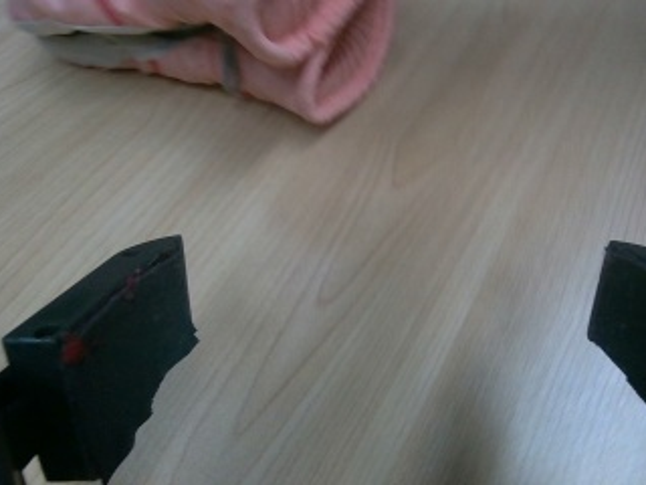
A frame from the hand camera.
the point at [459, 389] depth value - 13.6 centimetres
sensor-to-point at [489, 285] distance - 15.2 centimetres
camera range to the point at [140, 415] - 7.7 centimetres
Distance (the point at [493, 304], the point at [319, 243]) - 6.7 centimetres
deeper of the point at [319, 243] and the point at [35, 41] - the point at [35, 41]
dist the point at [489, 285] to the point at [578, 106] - 10.2 centimetres
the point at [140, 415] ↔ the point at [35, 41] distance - 28.5 centimetres
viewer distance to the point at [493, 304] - 14.8 centimetres
